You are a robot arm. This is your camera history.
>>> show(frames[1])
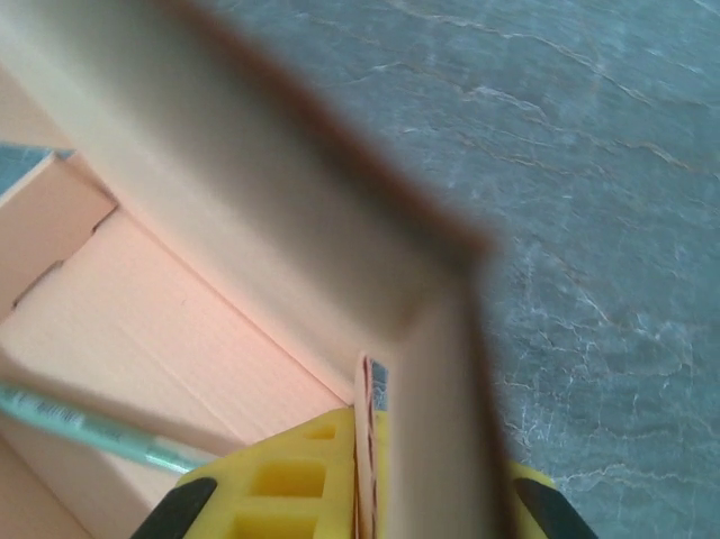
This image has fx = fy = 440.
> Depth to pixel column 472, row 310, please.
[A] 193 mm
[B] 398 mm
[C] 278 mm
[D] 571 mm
A
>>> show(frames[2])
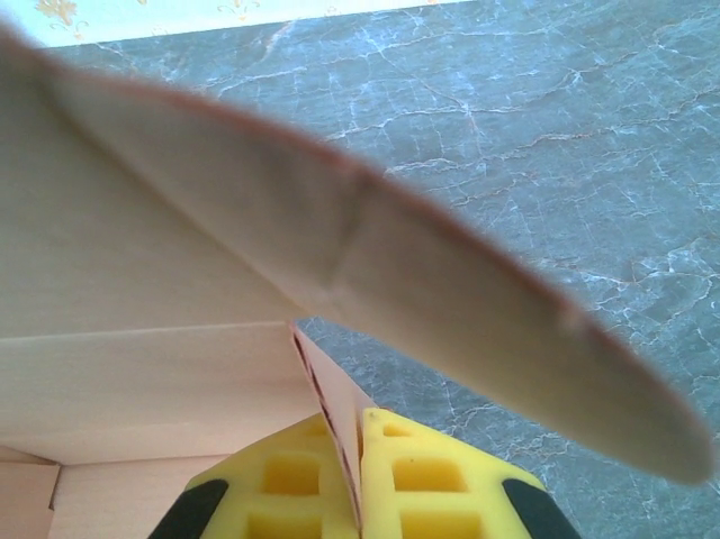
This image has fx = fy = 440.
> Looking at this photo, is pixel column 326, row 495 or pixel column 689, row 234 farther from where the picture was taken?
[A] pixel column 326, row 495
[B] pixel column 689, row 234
B
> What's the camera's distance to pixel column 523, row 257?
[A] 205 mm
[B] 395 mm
A
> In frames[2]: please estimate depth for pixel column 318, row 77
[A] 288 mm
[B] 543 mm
A
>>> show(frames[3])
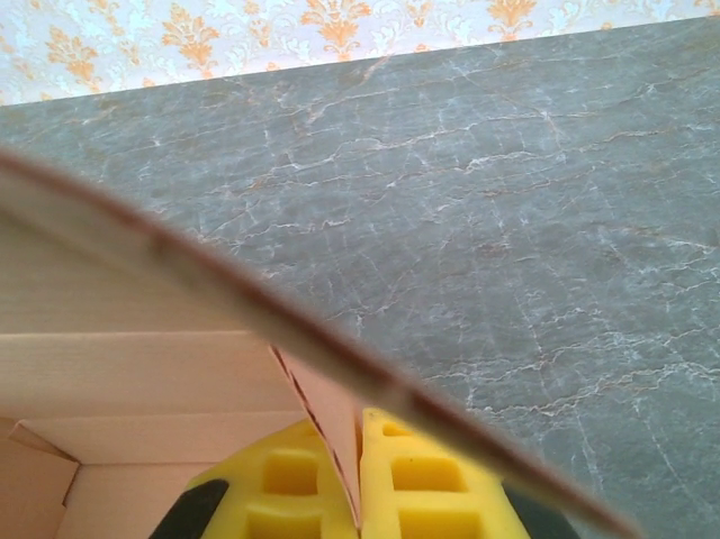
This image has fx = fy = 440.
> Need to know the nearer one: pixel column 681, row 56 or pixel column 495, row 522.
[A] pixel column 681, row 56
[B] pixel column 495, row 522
B
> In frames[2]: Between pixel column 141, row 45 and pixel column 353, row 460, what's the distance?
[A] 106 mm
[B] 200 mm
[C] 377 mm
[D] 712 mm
C
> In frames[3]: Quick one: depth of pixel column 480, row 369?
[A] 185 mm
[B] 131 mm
A
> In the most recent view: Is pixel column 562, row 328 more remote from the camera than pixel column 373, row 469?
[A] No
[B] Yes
B
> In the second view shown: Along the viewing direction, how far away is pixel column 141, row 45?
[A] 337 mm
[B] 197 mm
A
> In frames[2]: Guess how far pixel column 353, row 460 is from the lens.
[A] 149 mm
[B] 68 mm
B
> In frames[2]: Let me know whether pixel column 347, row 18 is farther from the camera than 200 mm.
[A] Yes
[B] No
A
